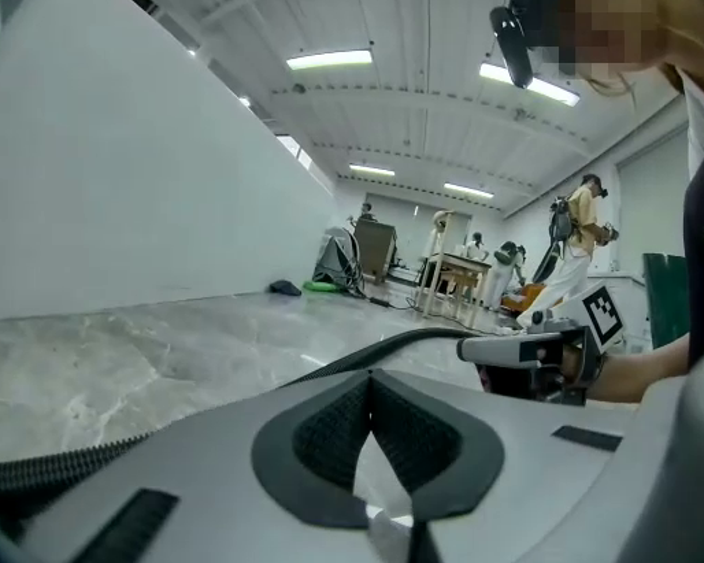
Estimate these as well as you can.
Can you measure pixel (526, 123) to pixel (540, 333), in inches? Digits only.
142.0
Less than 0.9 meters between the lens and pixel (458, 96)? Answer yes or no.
no
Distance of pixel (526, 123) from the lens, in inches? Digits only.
73.7
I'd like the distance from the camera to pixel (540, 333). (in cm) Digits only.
18.8
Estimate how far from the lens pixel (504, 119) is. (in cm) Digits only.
196.2
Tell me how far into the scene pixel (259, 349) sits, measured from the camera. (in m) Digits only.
0.403
